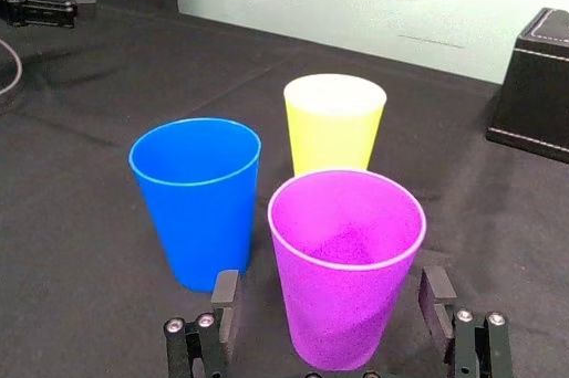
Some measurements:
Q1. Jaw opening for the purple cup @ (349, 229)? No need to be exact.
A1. about 5 cm

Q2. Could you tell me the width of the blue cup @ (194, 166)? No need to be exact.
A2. about 5 cm

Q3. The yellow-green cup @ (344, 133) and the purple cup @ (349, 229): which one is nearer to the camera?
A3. the purple cup

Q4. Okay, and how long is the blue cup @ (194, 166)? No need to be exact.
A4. about 9 cm

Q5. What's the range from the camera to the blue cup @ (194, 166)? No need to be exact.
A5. about 25 cm

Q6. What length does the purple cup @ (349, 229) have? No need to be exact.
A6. about 9 cm

